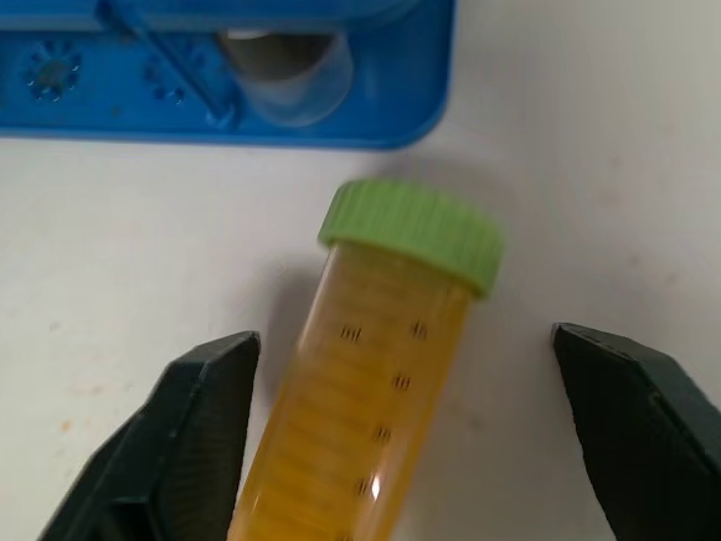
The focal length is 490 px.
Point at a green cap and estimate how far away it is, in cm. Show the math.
Location: (415, 231)
Opposite edges: (332, 201), (500, 257)
Size in the image = sqrt((500 - 332)**2 + (257 - 201)**2) = 177 px
Actual size ~ 3.4 cm
Depth = focal length * actual size / size in the image = 490 * 3.4 / 177 = 9.4 cm
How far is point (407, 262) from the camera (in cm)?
9.0
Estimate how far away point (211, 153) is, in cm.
12.9
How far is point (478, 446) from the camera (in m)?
0.097
